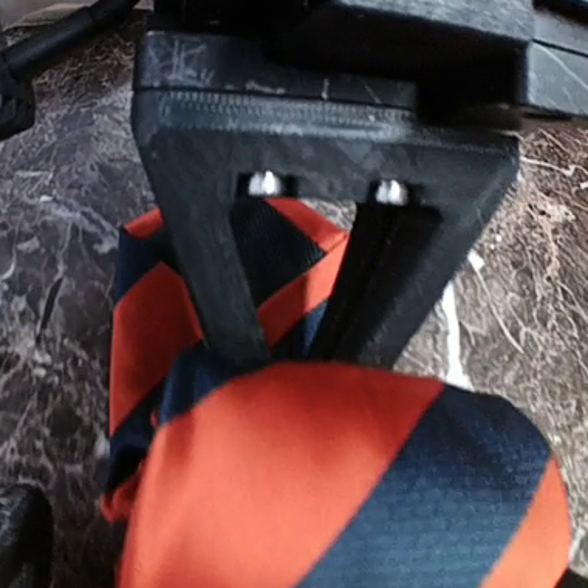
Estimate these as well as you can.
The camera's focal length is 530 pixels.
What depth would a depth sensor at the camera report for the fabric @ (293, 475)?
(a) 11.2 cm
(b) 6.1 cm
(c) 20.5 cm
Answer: (b) 6.1 cm
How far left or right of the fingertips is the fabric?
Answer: Right by 0.7 cm
